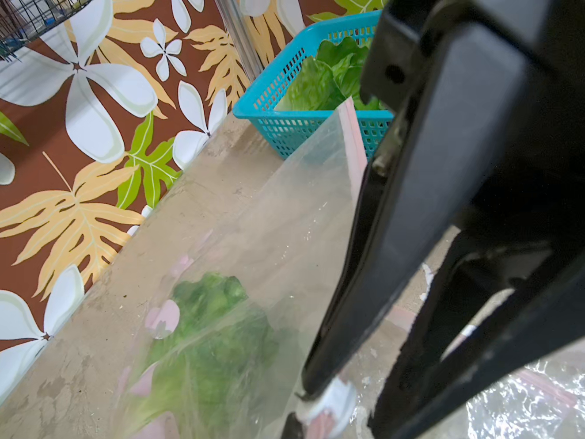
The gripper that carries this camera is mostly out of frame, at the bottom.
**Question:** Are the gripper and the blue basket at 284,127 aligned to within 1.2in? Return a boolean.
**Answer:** false

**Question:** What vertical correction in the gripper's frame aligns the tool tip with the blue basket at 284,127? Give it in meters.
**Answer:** It's 0.056m up in the gripper's frame.

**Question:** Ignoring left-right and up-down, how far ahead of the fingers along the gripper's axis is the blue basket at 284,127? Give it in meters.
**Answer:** Around 0.406m to go.

